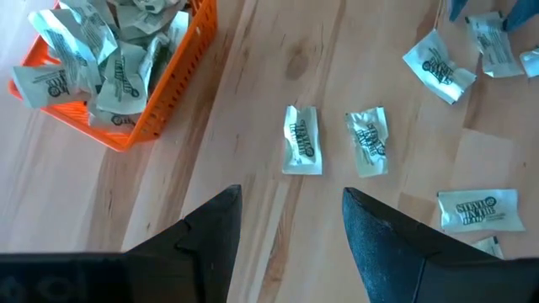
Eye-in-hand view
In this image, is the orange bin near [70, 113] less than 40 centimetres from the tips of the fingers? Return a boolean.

True

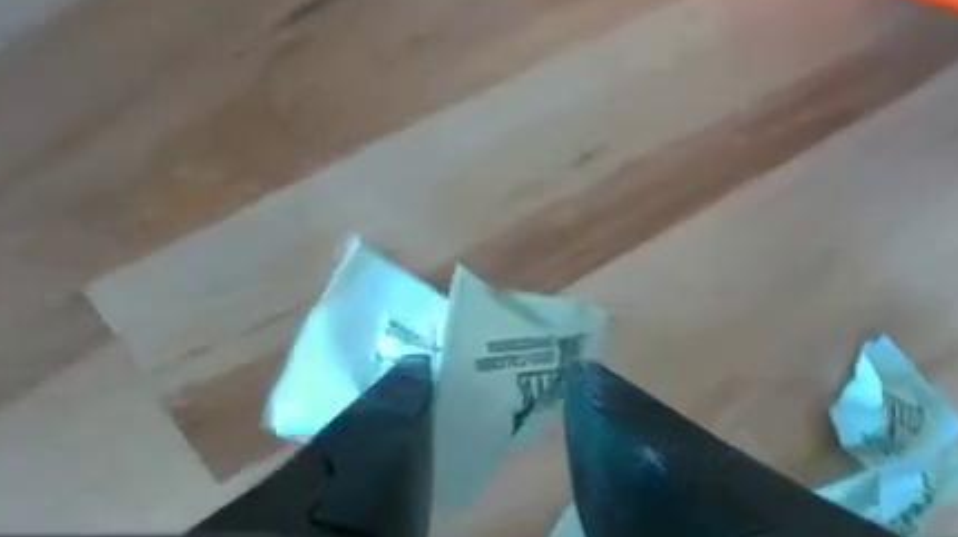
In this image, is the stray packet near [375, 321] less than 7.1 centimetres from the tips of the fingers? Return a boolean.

True

